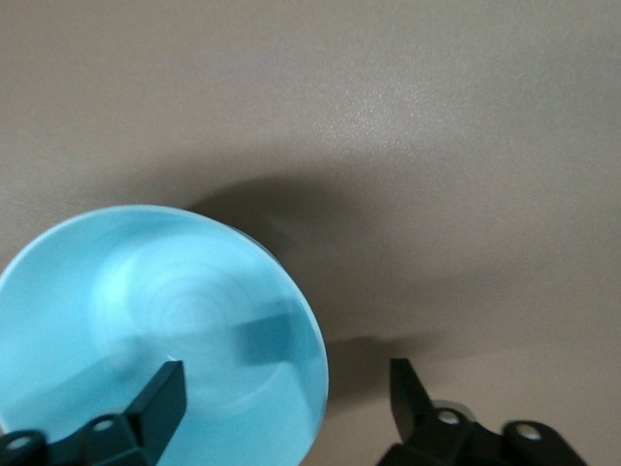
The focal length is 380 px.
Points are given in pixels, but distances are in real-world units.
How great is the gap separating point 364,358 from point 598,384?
0.365 feet

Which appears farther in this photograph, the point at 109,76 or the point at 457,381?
the point at 457,381

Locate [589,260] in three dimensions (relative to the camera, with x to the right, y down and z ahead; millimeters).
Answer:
(122, 12, 165)

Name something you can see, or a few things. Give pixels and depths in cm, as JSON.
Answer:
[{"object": "blue bowl", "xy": [159, 335], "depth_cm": 17.3}]

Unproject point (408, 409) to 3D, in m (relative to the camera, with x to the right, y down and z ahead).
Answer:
(0.031, 0.058, 0.123)

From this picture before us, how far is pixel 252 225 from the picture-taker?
164 millimetres

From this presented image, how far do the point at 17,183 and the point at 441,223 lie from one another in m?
0.185

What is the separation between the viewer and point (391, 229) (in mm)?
163

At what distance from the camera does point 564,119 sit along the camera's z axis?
15.4 centimetres

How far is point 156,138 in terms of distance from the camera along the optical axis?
0.157 metres

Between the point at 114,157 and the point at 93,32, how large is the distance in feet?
0.163

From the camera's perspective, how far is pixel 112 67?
152mm

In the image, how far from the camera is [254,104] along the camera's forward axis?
0.504 ft

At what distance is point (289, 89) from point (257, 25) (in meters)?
0.027

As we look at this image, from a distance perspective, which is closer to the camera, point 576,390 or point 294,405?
point 294,405

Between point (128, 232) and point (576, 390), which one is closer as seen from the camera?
point (128, 232)

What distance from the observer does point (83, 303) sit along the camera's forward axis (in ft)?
0.531

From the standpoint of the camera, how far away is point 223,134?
0.512 feet
